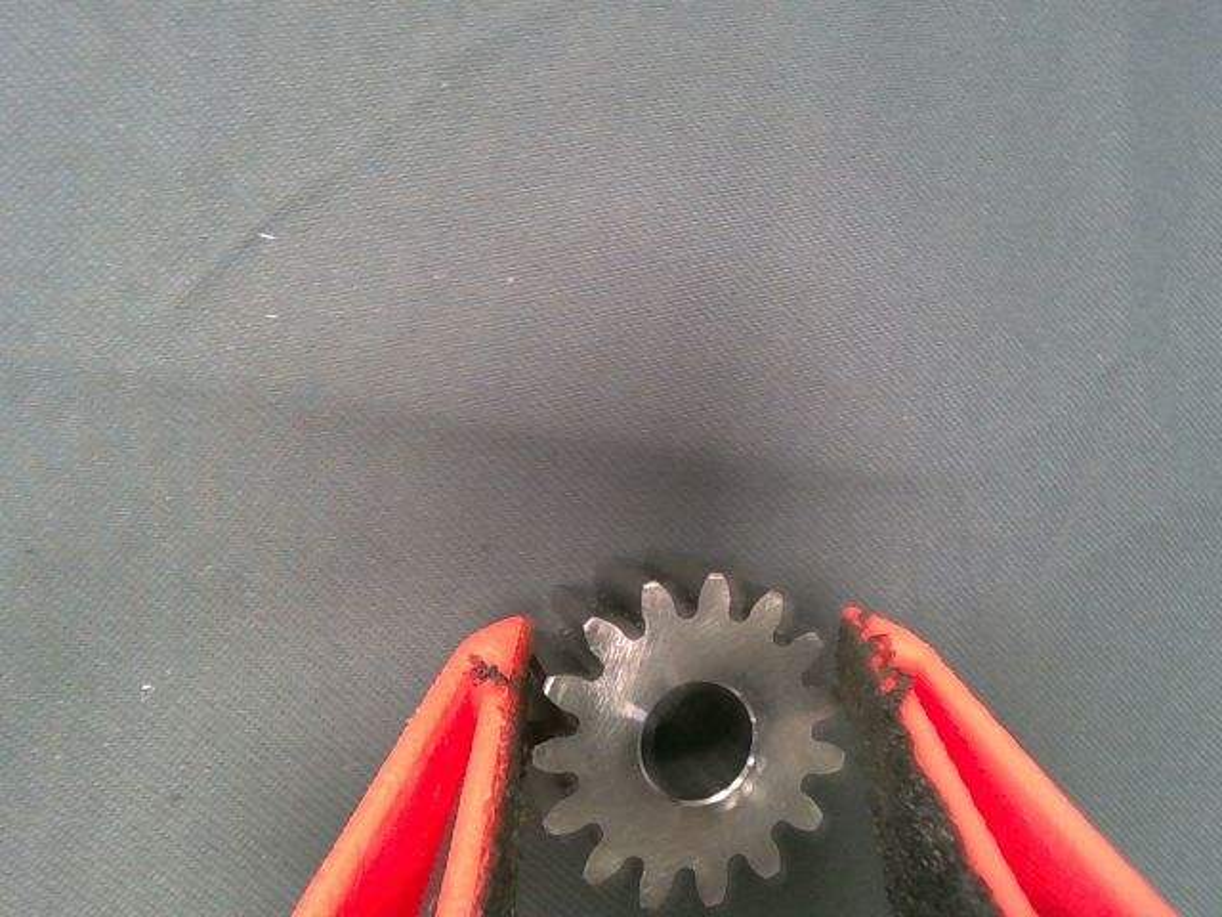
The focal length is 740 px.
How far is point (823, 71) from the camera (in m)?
0.127
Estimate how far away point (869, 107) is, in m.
0.130
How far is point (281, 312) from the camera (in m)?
0.111
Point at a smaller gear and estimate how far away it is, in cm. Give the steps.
Location: (688, 761)
Edges: (540, 768), (824, 718)
Span in pixels = sqrt((824 - 540)^2 + (768 - 718)^2) = 288 px
Actual span ≈ 3.5 cm
Depth = focal length * actual span / span in pixels = 740 * 3.5 / 288 = 9.0 cm
